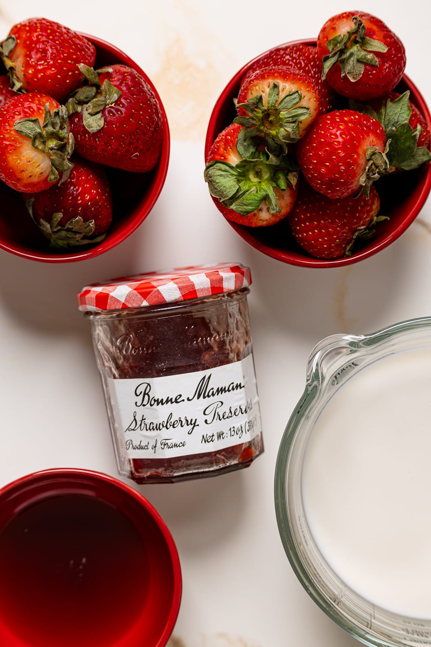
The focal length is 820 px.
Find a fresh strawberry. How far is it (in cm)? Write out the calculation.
Location: (117, 119)
Endpoints: (86, 66), (141, 172)
Apparent span = sqrt((141 - 86)^2 + (172 - 66)^2) = 119 px
Actual span ≈ 5.6 cm
Distance = focal length * actual span / apparent span = 820 * 5.6 / 119 = 38.6 cm
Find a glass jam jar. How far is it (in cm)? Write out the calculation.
Location: (176, 371)
Endpoints: (161, 273), (194, 477)
Apparent span = sqrt((194 - 161)^2 + (477 - 273)^2) = 207 px
Actual span ≈ 9.7 cm
Distance = focal length * actual span / apparent span = 820 * 9.7 / 207 = 38.4 cm
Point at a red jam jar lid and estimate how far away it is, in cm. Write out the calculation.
Location: (164, 287)
Endpoints: (77, 300), (251, 274)
Apparent span = sqrt((251 - 77)^2 + (300 - 274)^2) = 176 px
Actual span ≈ 8.0 cm
Distance = focal length * actual span / apparent span = 820 * 8.0 / 176 = 37.3 cm
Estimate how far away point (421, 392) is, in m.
0.422
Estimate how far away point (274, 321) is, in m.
0.446
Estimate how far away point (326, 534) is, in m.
0.425
